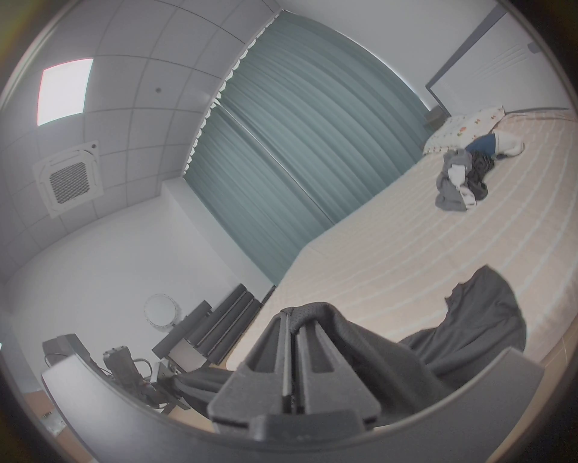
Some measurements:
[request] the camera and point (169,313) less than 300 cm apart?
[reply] yes
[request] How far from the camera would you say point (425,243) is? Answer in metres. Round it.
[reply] 0.41 m
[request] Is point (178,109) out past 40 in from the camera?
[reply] yes
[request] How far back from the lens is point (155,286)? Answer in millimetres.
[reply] 1846 mm
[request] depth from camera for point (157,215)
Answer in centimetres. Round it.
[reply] 237 cm
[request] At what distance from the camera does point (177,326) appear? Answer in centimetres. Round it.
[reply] 155 cm
